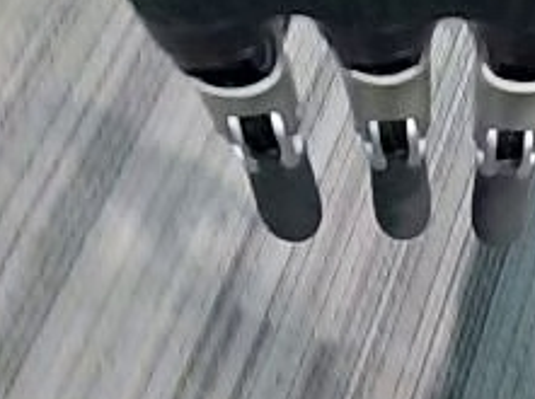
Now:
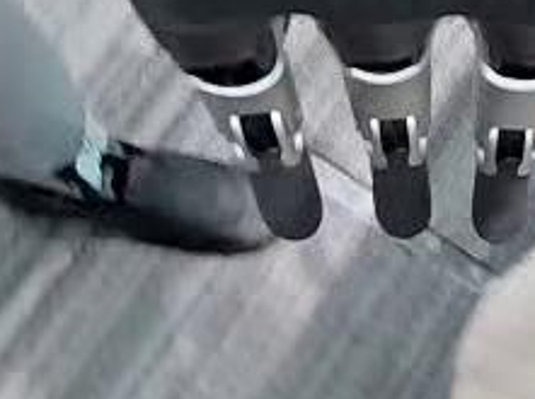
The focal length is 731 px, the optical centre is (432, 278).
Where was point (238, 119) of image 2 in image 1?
on the gripper
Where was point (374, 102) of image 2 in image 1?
on the gripper
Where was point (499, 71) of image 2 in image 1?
on the gripper
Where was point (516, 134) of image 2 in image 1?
on the gripper
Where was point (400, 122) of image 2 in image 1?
on the gripper
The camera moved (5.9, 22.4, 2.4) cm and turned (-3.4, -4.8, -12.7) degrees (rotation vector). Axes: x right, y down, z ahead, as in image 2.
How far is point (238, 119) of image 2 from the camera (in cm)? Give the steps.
In image 1: it moves with the camera, so can't triangulate
Depth ≈ 14.0 cm
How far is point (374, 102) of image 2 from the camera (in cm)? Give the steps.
In image 1: it moves with the camera, so can't triangulate
Depth ≈ 15.5 cm
